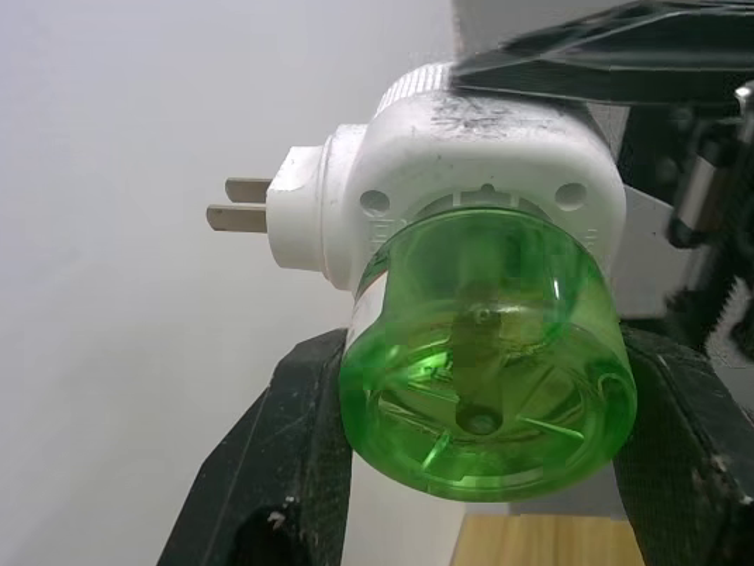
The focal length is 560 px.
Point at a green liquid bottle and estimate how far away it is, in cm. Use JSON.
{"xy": [488, 390], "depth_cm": 7.3}
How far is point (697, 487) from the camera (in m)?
0.062
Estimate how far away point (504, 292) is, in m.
0.070
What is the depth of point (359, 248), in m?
0.095
